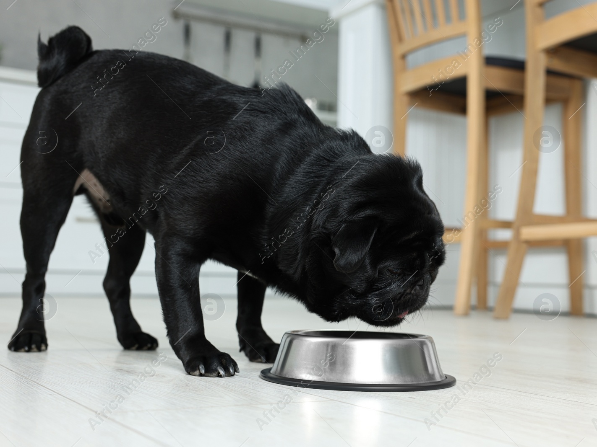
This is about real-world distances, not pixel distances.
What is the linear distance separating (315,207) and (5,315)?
173cm

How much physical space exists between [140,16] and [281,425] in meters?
4.53

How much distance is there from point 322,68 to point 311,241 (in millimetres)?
4444

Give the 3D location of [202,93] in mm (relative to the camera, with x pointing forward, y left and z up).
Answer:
(1408, 208, 281)

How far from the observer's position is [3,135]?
3582 mm

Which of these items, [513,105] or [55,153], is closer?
[55,153]

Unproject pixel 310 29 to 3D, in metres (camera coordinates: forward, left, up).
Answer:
(5.23, -0.09, 1.56)

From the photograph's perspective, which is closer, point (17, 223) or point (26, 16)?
point (17, 223)

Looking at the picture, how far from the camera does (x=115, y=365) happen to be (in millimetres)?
1250

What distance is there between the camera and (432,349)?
109 centimetres

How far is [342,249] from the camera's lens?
102 cm

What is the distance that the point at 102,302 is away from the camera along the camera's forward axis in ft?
11.1

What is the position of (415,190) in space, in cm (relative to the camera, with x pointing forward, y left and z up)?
(116, -21, 6)

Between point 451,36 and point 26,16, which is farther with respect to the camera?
point 26,16

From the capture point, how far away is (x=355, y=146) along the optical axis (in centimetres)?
127

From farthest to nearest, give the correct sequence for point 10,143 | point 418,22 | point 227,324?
point 10,143
point 418,22
point 227,324

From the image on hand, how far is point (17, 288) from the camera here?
12.0ft

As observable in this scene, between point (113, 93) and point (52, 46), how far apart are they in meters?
0.25

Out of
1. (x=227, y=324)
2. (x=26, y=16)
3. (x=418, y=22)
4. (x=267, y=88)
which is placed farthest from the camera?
(x=26, y=16)

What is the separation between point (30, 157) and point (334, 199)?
83 centimetres

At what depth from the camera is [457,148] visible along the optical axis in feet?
11.8

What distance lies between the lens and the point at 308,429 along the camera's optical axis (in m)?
0.75

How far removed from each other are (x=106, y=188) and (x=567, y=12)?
171cm
